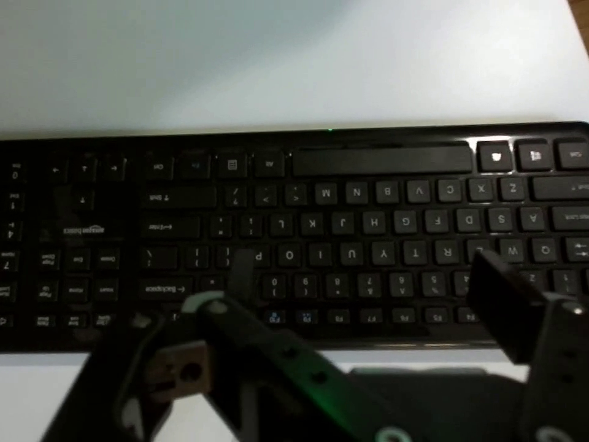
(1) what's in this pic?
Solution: A black computer keyboard lies upside down relative to the camera on a white surface, with dark gripper parts in the foreground.
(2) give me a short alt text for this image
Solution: Wrist camera view of a black keyboard on a white tabletop, with a gripper in front.
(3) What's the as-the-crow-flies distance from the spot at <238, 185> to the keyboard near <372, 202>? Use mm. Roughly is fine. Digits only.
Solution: 84
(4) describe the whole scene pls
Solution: A black keyboard stretches across the frame on a plain white surface, with its key lettering upside down from this view. Blurry dark gripper parts reach in from the bottom, one with a greenish tint and a brownish block-like piece near it. A bit of brown shows at the top right corner, beyond the edge of the white surface.
